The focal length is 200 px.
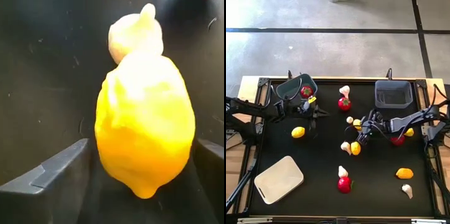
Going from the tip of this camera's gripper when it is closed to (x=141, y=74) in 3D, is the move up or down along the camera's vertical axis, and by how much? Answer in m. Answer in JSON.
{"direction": "up", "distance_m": 0.035}

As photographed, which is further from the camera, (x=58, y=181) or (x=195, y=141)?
(x=195, y=141)

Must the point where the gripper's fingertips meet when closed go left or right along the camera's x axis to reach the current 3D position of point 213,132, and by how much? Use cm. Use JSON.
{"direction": "right", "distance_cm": 4.6}

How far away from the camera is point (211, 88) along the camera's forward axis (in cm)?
13.5

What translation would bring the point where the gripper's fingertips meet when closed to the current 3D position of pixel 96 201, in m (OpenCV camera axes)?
(-0.027, 0.029, 0.002)

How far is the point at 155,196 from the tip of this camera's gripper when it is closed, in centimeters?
2.9

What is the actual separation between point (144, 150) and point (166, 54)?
0.090m

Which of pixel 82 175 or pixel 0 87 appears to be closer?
pixel 82 175

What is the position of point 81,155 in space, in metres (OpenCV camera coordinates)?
(-0.013, 0.018, 0.087)

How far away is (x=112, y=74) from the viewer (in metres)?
0.096

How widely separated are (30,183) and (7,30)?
0.129 m

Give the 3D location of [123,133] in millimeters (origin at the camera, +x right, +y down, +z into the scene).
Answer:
(5, 9, 81)

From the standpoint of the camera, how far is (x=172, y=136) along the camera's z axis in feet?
0.270

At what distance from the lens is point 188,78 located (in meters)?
0.138

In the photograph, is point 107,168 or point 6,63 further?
point 6,63

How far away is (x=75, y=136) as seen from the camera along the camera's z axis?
123 millimetres

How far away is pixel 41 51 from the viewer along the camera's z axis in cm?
14.3

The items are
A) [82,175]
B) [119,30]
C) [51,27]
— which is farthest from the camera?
[51,27]

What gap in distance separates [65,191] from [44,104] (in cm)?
7.1

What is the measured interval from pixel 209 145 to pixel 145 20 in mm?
76

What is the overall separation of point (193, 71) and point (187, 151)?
0.245 feet

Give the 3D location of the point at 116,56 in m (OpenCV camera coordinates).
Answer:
(0.003, -0.034, 0.127)

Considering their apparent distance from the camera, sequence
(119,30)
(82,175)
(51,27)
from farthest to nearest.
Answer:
1. (51,27)
2. (119,30)
3. (82,175)

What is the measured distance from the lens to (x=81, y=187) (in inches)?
3.52

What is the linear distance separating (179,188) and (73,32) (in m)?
0.127

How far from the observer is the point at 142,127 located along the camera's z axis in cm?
7.9

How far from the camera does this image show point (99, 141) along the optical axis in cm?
9.0
